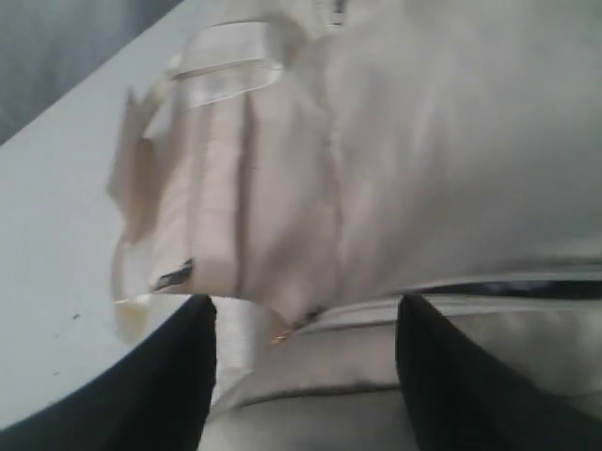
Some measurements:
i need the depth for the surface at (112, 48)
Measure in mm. 590mm
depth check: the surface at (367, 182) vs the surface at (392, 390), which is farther the surface at (367, 182)
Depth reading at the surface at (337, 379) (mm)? 196mm
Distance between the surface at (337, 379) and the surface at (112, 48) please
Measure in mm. 540mm
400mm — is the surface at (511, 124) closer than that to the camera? yep
